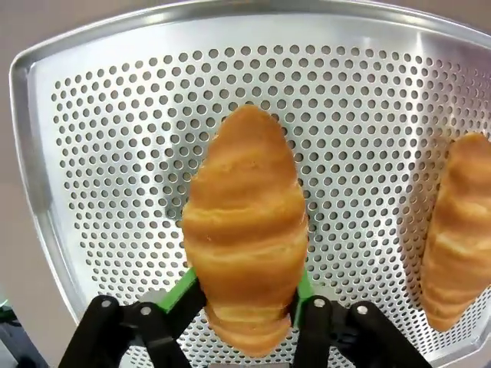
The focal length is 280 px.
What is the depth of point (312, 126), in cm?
14.0
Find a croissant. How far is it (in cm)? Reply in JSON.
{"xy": [244, 218], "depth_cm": 10.8}
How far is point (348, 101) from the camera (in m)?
0.13
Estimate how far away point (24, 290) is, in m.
0.18
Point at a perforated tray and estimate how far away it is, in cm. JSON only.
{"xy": [370, 86], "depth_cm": 13.0}
